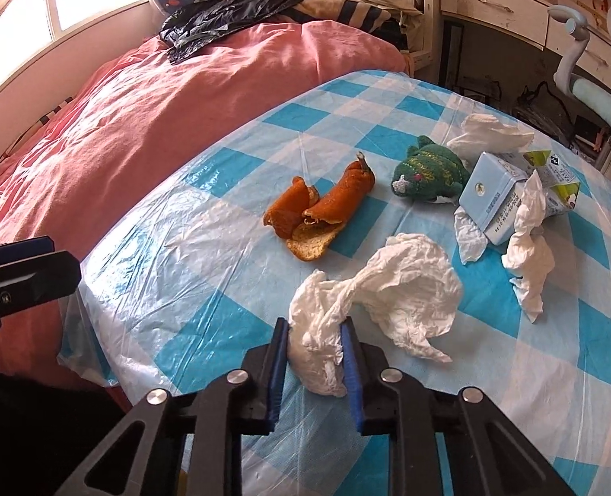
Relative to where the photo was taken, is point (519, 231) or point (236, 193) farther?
point (236, 193)

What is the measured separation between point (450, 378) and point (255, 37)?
2.044 ft

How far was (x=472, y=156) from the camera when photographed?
15.6 centimetres

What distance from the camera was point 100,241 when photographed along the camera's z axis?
0.193 meters

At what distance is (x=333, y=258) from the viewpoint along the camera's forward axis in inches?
5.93

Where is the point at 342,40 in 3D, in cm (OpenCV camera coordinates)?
(6.9, -41.5, 40.7)

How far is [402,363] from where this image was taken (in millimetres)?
109

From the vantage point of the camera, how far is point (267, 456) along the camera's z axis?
86 mm

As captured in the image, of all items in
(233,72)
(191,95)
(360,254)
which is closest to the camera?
(360,254)

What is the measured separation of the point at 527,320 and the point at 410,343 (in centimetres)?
8.4

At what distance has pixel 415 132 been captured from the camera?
0.237m

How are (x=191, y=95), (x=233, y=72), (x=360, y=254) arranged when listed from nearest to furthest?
(x=360, y=254), (x=191, y=95), (x=233, y=72)

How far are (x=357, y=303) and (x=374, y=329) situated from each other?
0.017m

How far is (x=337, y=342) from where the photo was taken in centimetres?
10.5

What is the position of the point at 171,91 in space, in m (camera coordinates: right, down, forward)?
(-0.174, -0.204, 0.268)

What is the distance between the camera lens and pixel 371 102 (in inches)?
11.30

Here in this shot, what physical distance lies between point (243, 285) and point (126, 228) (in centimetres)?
12.8

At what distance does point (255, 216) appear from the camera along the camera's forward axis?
17.7 centimetres

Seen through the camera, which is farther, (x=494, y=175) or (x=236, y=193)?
(x=236, y=193)

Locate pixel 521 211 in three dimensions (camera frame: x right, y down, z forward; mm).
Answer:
(111, -21, 103)

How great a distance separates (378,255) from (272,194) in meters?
0.103

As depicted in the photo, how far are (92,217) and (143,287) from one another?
126 mm

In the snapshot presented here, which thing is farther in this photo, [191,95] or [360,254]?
[191,95]
